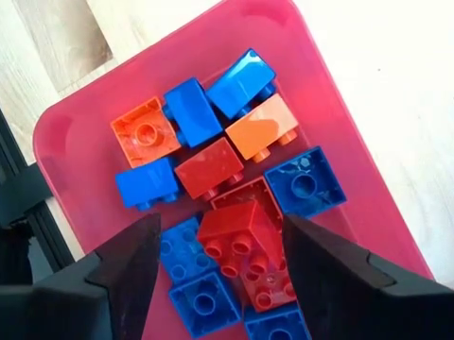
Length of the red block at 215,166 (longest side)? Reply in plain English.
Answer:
Measured end to end, the red block at 215,166 is approximately 31 mm.
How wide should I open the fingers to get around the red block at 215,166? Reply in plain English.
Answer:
The estimated width of the red block at 215,166 is 19 mm.
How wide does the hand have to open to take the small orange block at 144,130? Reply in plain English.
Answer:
For the small orange block at 144,130, the width is 29 mm.
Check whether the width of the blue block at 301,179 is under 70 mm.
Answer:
Yes
